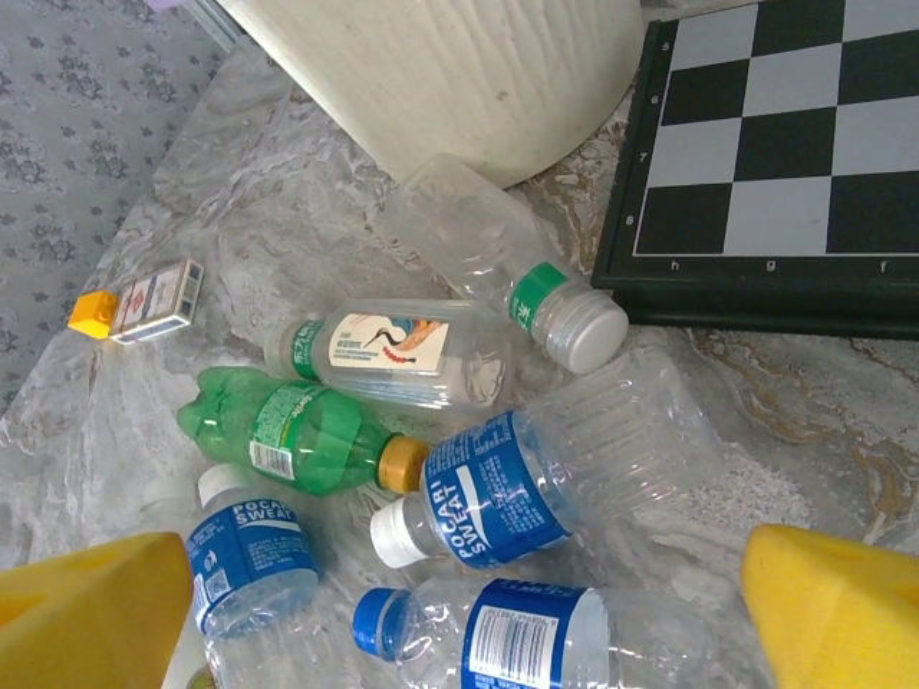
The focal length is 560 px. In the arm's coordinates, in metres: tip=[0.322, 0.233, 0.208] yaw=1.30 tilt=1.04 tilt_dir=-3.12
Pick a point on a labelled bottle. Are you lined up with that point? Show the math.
Labelled bottle: at (483, 240)
Going straight down, the gripper lands at: (663, 623)
Offset right in the picture ≈ -0.049 m
Offset up in the picture ≈ 0.185 m
Picture right, in the arm's axes = (cos(yaw), sin(yaw)) = (cos(1.30), sin(1.30)) = (0.267, 0.964)
Picture up, in the arm's axes = (-sin(yaw), cos(yaw)) = (-0.964, 0.267)
Move = offset right · picture right + offset up · picture up = -0.049 · (0.267, 0.964) + 0.185 · (-0.964, 0.267) = (-0.191, 0.002) m
Goal = tip + move = (0.322, 0.233) + (-0.191, 0.002) = (0.131, 0.235) m
Length of the move = √((-0.191)² + 0.002²) = 0.191 m
Lined up (within 0.02 m)? 0.191 ≥ 0.02, so no
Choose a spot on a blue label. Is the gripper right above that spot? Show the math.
Blue label: at (493, 516)
Going straight down, the gripper lands at: (663, 623)
Offset right in the picture ≈ -0.051 m
Offset up in the picture ≈ 0.039 m
Picture right, in the arm's axes = (cos(yaw), sin(yaw)) = (cos(1.30), sin(1.30)) = (0.267, 0.964)
Picture up, in the arm's axes = (-sin(yaw), cos(yaw)) = (-0.964, 0.267)
Move = offset right · picture right + offset up · picture up = -0.051 · (0.267, 0.964) + 0.039 · (-0.964, 0.267) = (-0.051, -0.039) m
Goal = tip + move = (0.322, 0.233) + (-0.051, -0.039) = (0.271, 0.194) m
Length of the move = √((-0.051)² + (-0.039)²) = 0.064 m
Lined up (within 0.02 m)? 0.064 ≥ 0.02, so no
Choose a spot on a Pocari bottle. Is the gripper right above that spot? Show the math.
Pocari bottle: at (618, 441)
Going straight down, the gripper lands at: (663, 623)
Offset right in the picture ≈ 0.004 m
Offset up in the picture ≈ 0.061 m
Picture right, in the arm's axes = (cos(yaw), sin(yaw)) = (cos(1.30), sin(1.30)) = (0.267, 0.964)
Picture up, in the arm's axes = (-sin(yaw), cos(yaw)) = (-0.964, 0.267)
Move = offset right · picture right + offset up · picture up = 0.004 · (0.267, 0.964) + 0.061 · (-0.964, 0.267) = (-0.058, 0.020) m
Goal = tip + move = (0.322, 0.233) + (-0.058, 0.020) = (0.264, 0.253) m
Length of the move = √((-0.058)² + 0.020²) = 0.061 m
Lined up (within 0.02 m)? 0.061 ≥ 0.02, so no
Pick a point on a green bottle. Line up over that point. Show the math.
Green bottle: at (308, 437)
Going straight down, the gripper lands at: (663, 623)
Offset right in the picture ≈ -0.158 m
Offset up in the picture ≈ 0.093 m
Picture right, in the arm's axes = (cos(yaw), sin(yaw)) = (cos(1.30), sin(1.30)) = (0.267, 0.964)
Picture up, in the arm's axes = (-sin(yaw), cos(yaw)) = (-0.964, 0.267)
Move = offset right · picture right + offset up · picture up = -0.158 · (0.267, 0.964) + 0.093 · (-0.964, 0.267) = (-0.132, -0.127) m
Goal = tip + move = (0.322, 0.233) + (-0.132, -0.127) = (0.190, 0.106) m
Length of the move = √((-0.132)² + (-0.127)²) = 0.183 m
Lined up to begin with (within 0.02 m)? 0.183 ≥ 0.02, so no
